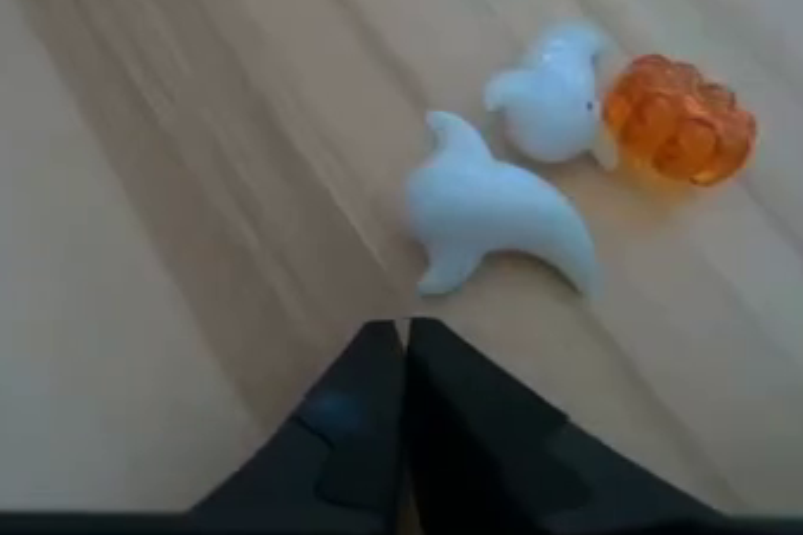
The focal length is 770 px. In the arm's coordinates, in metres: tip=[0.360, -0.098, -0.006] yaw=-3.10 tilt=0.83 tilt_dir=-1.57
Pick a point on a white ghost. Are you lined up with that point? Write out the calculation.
White ghost: at (498, 216)
Going straight down, the gripper lands at: (394, 359)
Error right in the image ≈ 0.015 m
Error up in the image ≈ 0.020 m
Image right, in the arm's axes = (cos(yaw), sin(yaw)) = (cos(-3.10), sin(-3.10)) = (-0.999, -0.042)
Image up, in the arm's axes = (-sin(yaw), cos(yaw)) = (0.042, -0.999)
Move = error right × image right + error up × image up = 0.015 × (-0.999, -0.042) + 0.020 × (0.042, -0.999) = (-0.014, -0.021) m
New position = tip + move = (0.360, -0.098) + (-0.014, -0.021) = (0.346, -0.119) m
Length of the move = √((-0.014)² + (-0.021)²) = 0.025 m
Lined up (within 0.02 m)? 0.025 ≥ 0.02, so no
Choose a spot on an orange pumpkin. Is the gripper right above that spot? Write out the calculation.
Orange pumpkin: at (678, 119)
Going straight down, the gripper lands at: (394, 359)
Error right in the image ≈ 0.045 m
Error up in the image ≈ 0.036 m
Image right, in the arm's axes = (cos(yaw), sin(yaw)) = (cos(-3.10), sin(-3.10)) = (-0.999, -0.042)
Image up, in the arm's axes = (-sin(yaw), cos(yaw)) = (0.042, -0.999)
Move = error right × image right + error up × image up = 0.045 × (-0.999, -0.042) + 0.036 × (0.042, -0.999) = (-0.043, -0.038) m
New position = tip + move = (0.360, -0.098) + (-0.043, -0.038) = (0.317, -0.136) m
Length of the move = √((-0.043)² + (-0.038)²) = 0.057 m
Lined up (within 0.02 m)? 0.057 ≥ 0.02, so no
